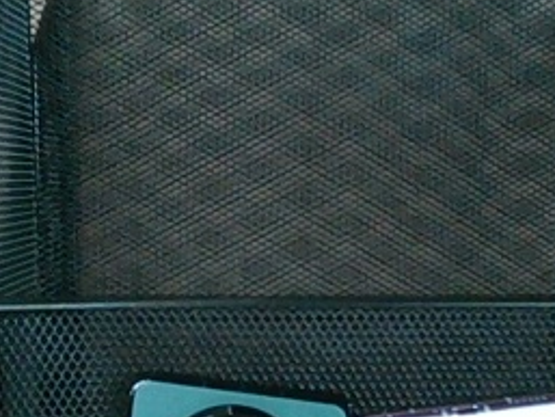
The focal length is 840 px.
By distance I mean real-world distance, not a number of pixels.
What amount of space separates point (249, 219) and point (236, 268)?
0.024 meters

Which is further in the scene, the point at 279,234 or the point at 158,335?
the point at 279,234

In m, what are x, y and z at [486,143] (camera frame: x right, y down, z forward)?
(0.098, -0.029, 0.398)

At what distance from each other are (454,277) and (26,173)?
20.2 cm

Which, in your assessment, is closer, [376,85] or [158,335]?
[158,335]

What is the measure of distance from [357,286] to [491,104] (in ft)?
0.343

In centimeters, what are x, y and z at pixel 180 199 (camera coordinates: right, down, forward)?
(-4.5, -0.3, 39.1)

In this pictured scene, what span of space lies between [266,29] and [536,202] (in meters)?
0.150

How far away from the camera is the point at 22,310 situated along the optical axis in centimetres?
23.7

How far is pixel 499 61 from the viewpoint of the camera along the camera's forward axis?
0.397 metres

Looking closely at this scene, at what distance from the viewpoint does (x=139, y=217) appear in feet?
1.280

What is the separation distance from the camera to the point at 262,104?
392 mm

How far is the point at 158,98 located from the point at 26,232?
105 mm

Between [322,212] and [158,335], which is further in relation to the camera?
[322,212]

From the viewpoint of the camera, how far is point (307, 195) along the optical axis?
1.293 ft

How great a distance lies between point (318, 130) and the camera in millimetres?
394

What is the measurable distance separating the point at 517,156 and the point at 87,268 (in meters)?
0.208

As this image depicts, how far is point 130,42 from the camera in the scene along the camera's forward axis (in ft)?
1.272

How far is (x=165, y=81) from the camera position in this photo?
0.389 meters

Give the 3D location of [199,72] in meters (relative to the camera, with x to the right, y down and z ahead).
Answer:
(-0.035, -0.061, 0.390)

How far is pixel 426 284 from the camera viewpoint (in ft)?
1.306
